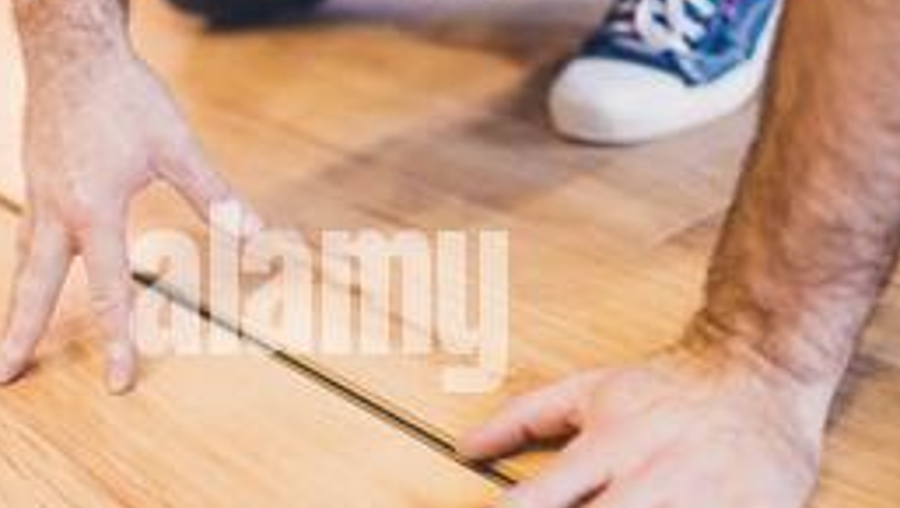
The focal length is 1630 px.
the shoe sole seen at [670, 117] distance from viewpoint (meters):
0.951
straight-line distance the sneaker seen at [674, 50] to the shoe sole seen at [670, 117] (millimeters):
42
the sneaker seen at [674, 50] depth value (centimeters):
96.1
